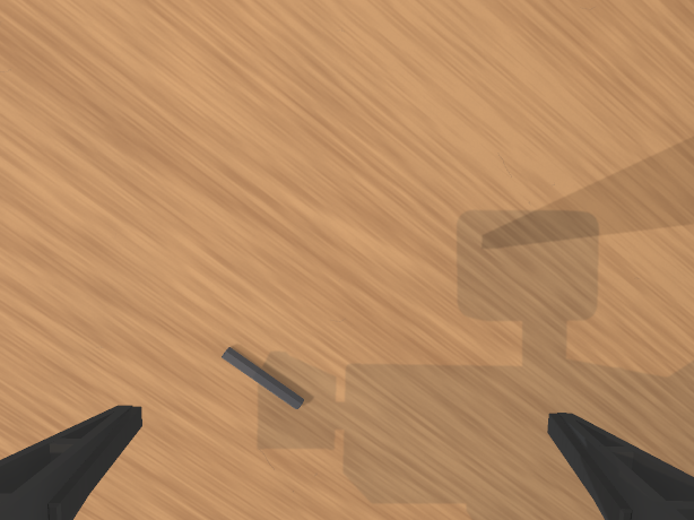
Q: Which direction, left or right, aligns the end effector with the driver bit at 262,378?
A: Hmm, left.
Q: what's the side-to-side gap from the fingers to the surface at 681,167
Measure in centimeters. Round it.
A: Probably 13 cm right.
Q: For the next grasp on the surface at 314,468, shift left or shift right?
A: My answer: left.
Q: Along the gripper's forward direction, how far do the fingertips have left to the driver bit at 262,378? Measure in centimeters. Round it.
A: About 10 cm.
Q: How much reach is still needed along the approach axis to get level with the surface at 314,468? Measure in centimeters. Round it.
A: 10 cm in the pointing direction.
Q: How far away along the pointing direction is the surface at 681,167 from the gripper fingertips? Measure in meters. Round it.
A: 0.11 m from the fingertips.
